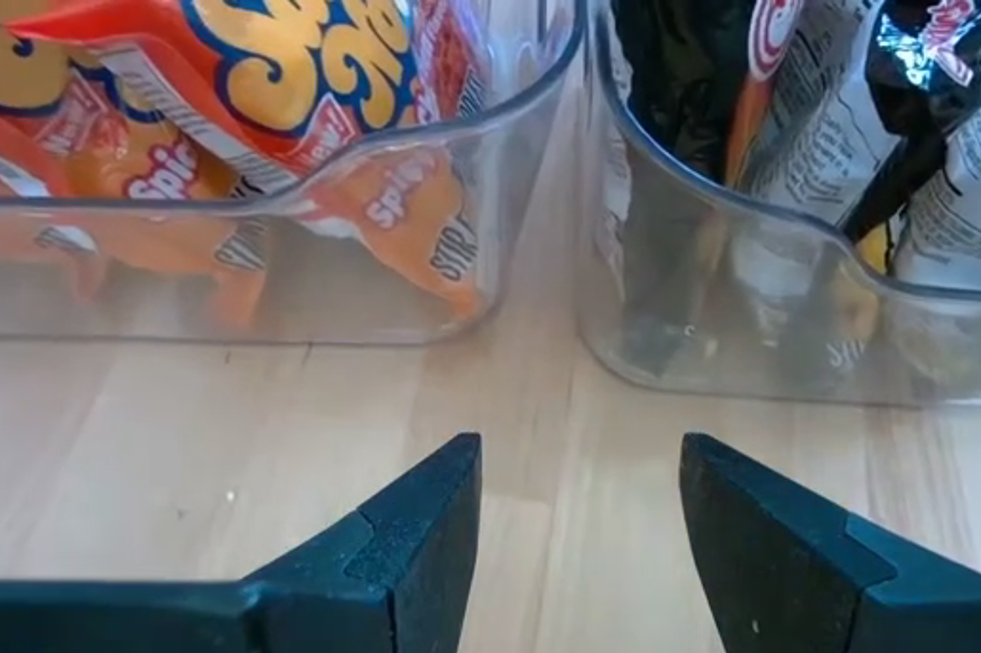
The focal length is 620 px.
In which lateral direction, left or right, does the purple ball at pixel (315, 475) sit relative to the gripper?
Purple ball not visible.

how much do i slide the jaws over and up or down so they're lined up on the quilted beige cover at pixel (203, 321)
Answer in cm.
Quilted beige cover not visible.

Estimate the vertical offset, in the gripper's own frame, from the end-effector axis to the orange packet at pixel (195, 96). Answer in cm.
Up 6.1 cm.

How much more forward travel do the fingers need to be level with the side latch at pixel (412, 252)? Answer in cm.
No side latch in view.

